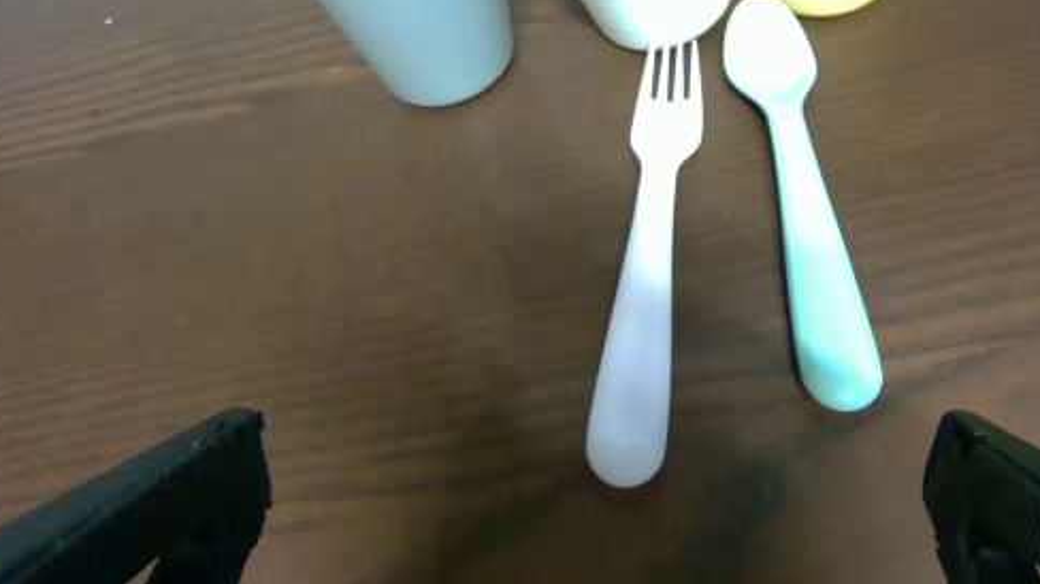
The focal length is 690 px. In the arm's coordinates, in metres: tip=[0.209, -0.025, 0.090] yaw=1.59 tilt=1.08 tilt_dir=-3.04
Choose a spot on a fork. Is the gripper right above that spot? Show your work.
Fork: at (631, 401)
Spot straight below the gripper: (639, 562)
Offset right in the image ~ 0.001 m
Offset up in the image ~ 0.039 m
Image right, in the arm's axes = (cos(yaw), sin(yaw)) = (cos(1.59), sin(1.59)) = (-0.019, 1.000)
Image up, in the arm's axes = (-sin(yaw), cos(yaw)) = (-1.000, -0.019)
Move = offset right * image right + offset up * image up = 0.001 * (-0.019, 1.000) + 0.039 * (-1.000, -0.019) = (-0.039, 0.000) m
New position = tip + move = (0.209, -0.025) + (-0.039, 0.000) = (0.170, -0.025) m
Distance to move = sqrt((-0.039)**2 + 0.000**2) = 0.039 m
Lined up (within 0.02 m)? 0.039 >= 0.02, so no
